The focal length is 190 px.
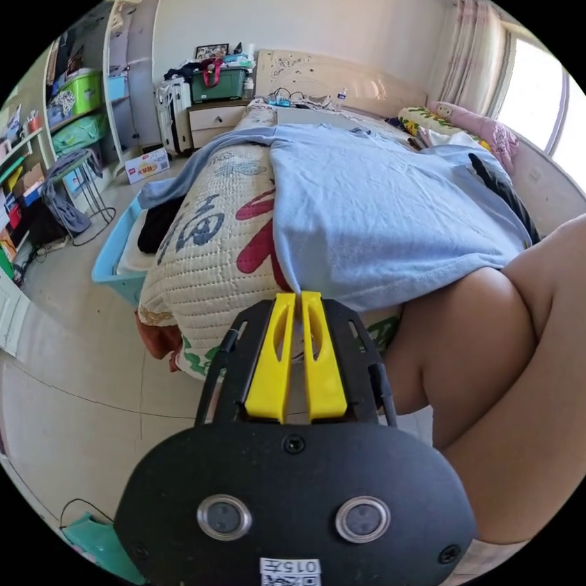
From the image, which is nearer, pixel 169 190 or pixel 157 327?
pixel 157 327

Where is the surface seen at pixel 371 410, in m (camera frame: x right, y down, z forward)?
(0.027, 0.041, 0.057)

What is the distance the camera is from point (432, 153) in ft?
1.67

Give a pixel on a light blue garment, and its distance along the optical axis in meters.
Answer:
(373, 207), 0.206 meters

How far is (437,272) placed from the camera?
16.9cm

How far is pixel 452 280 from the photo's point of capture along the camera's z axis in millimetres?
163

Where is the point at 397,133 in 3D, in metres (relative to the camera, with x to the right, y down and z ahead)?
(0.725, -1.127, 0.976)

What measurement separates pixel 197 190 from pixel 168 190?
17.21 inches

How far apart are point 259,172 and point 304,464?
33.3cm

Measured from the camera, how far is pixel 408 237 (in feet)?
0.60

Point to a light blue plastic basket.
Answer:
[118,247]

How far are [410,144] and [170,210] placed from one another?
109.7 centimetres

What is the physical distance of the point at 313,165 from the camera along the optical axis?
0.883ft

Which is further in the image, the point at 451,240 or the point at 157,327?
the point at 157,327

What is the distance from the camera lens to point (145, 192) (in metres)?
0.53

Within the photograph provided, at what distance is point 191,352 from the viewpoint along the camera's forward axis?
0.694 feet

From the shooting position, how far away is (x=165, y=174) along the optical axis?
133.1 cm

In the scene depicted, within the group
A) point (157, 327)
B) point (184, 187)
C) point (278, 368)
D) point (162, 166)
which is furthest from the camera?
point (162, 166)

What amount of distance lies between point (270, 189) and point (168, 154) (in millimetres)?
2185

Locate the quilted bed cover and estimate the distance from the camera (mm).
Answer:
(206,242), 183 mm
